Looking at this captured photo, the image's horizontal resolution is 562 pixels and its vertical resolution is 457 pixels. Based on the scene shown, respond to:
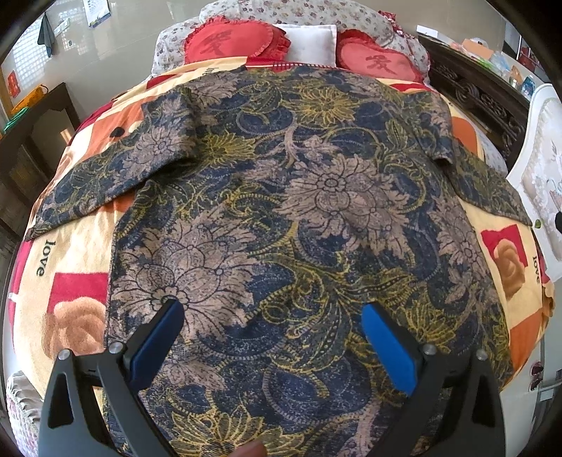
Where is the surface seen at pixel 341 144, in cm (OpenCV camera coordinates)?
(9.0, -12.4, 24.9)

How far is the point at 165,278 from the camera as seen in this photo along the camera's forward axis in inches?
7.02

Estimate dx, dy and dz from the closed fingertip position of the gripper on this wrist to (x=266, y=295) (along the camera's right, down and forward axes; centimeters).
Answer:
(-0.4, 0.7, 3.1)

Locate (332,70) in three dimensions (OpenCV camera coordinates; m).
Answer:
(0.122, -0.340, 0.318)

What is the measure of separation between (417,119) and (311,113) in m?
0.202

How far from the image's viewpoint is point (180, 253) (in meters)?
0.189

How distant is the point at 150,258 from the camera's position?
0.605ft

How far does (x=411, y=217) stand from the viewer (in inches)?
7.72

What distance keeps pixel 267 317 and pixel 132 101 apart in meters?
0.492

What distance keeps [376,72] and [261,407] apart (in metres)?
1.016

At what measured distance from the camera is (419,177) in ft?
0.730

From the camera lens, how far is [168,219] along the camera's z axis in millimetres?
210

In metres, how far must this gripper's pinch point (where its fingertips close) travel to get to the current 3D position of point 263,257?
0.053

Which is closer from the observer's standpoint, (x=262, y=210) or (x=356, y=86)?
(x=262, y=210)

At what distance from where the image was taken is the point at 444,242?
7.07 inches

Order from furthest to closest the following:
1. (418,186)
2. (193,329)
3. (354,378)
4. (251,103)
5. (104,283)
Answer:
(251,103) → (418,186) → (104,283) → (193,329) → (354,378)

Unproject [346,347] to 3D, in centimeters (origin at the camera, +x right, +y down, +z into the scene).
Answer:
(5.3, 7.6, 13.3)

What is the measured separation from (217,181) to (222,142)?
81 millimetres

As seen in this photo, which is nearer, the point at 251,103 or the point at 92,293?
the point at 92,293

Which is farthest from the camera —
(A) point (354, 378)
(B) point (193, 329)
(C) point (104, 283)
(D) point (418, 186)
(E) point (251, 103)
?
(E) point (251, 103)

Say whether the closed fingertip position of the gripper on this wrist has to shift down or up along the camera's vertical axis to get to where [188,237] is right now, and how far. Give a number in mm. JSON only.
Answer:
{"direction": "up", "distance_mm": 38}

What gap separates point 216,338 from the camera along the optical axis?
0.491 ft

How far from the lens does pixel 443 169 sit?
239 mm

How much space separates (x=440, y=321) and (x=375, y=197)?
0.144 m

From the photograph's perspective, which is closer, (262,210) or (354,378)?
(354,378)

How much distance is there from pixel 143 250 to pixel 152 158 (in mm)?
127

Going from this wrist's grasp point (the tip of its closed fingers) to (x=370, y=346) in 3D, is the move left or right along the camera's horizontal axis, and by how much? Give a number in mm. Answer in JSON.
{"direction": "right", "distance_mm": 72}
